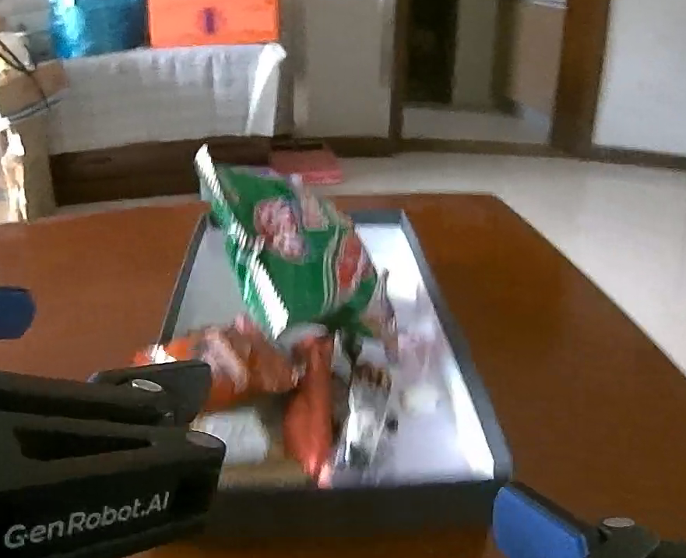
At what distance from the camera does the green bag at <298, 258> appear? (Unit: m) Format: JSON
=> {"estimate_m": 0.290}
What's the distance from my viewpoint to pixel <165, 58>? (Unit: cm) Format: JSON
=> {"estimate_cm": 165.6}
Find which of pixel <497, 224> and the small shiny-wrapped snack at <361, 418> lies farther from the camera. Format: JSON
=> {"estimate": "pixel <497, 224>"}
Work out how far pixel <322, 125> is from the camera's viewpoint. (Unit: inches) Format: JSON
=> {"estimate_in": 89.9}
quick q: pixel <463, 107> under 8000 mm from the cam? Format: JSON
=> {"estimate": true}
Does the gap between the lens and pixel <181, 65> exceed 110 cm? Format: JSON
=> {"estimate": true}
